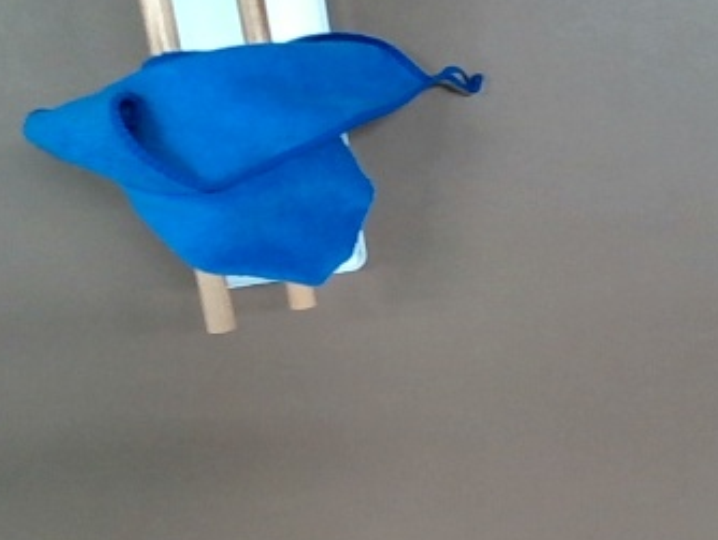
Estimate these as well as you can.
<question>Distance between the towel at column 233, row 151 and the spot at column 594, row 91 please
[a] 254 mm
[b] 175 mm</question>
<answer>a</answer>
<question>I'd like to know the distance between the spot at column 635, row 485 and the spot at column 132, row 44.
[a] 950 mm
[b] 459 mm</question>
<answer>b</answer>
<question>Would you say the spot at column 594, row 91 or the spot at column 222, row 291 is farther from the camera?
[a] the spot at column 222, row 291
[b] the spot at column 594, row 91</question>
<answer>b</answer>
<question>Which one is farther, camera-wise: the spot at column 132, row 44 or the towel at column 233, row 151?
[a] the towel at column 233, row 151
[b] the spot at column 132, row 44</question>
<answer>b</answer>
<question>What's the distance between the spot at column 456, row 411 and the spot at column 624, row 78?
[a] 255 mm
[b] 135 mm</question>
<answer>a</answer>
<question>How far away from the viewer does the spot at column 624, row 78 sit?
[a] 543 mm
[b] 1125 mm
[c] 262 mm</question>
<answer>a</answer>
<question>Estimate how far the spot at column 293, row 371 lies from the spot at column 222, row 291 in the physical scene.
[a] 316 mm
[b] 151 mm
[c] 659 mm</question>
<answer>b</answer>
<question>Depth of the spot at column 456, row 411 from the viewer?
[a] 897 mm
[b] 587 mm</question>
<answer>b</answer>
